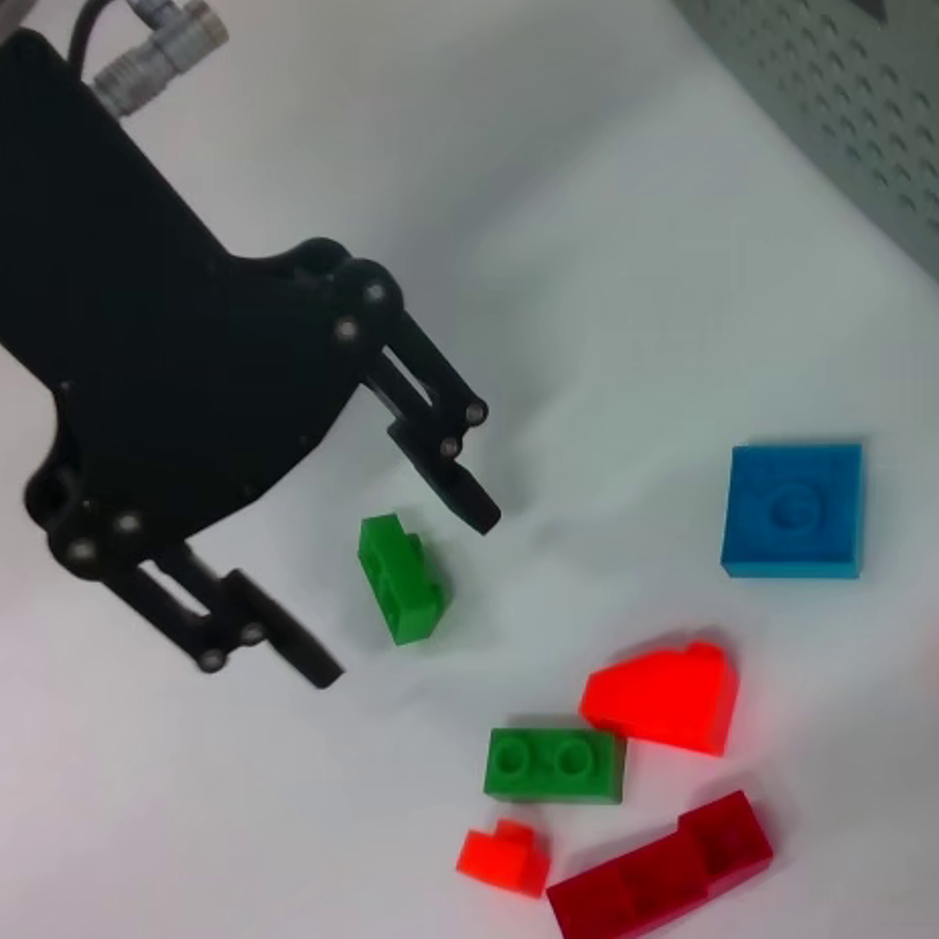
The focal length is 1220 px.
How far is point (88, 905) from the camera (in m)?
0.32
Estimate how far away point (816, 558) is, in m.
0.29
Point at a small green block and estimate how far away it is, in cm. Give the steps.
Location: (400, 576)
Endpoints: (375, 517), (427, 636)
Size in the image = √((427 - 375)² + (636 - 517)²) = 130 px
True size ≈ 3.5 cm
Depth = focal length × true size / size in the image = 1220 × 3.5 / 130 = 32.8 cm
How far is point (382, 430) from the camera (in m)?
0.36
